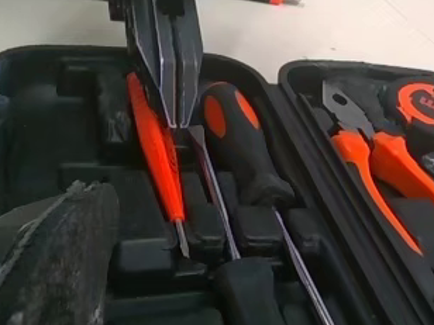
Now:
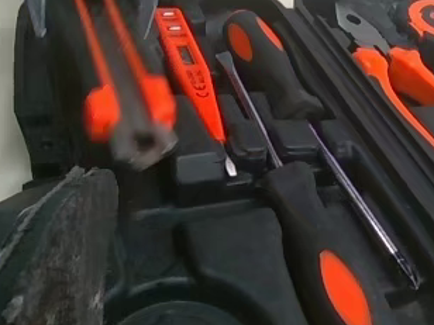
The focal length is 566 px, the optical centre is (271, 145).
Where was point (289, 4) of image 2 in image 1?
[272, 80]
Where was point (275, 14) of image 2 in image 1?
[256, 89]
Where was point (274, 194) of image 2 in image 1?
[226, 290]
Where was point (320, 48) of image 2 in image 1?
[299, 128]
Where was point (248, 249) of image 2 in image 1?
out of view
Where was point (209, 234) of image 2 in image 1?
out of view
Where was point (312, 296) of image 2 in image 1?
out of view
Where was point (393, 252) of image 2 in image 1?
out of view
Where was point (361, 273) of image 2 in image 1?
out of view
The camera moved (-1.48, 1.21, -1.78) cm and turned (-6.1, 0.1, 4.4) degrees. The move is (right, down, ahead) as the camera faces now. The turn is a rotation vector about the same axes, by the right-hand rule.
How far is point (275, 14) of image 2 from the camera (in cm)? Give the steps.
In image 1: (256, 89)
Lens distortion: small
With the camera's turn undone = (256, 89) rotated by (6.1, -0.1, -4.4) degrees = (248, 29)
Disparity in x = 248 - 275 = -27 px
Pixels from centre = 248 - 271 = -23 px
Depth = (focal length × move right - pixels from centre × move ahead) / disparity = (566 × (-1.48) - (-23) × (-1.78)) / (-27) = (-837.68 - 40.94) / (-27) = -878.62 / (-27) = 32.5 cm
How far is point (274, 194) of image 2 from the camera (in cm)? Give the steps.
In image 1: (226, 290)
Lens distortion: small
With the camera's turn undone = (226, 290) rotated by (6.1, -0.1, -4.4) degrees = (235, 230)
Disparity in x = 235 - 274 = -39 px
Pixels from centre = 235 - 271 = -36 px
Depth = (focal length × move right - pixels from centre × move ahead) / disparity = (566 × (-1.48) - (-36) × (-1.78)) / (-39) = (-837.68 - 64.08) / (-39) = -901.76 / (-39) = 23.1 cm
